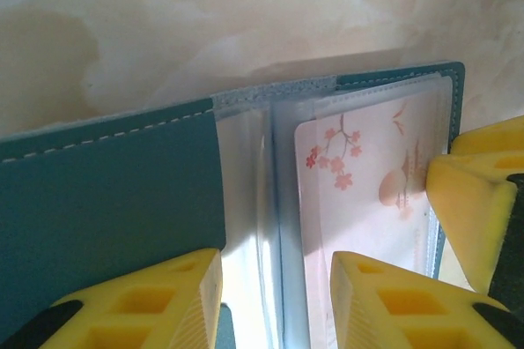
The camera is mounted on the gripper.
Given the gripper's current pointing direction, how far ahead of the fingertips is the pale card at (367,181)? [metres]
0.021 m
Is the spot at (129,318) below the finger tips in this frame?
yes
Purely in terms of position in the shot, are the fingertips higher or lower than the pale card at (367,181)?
lower
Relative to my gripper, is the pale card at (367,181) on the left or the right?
right
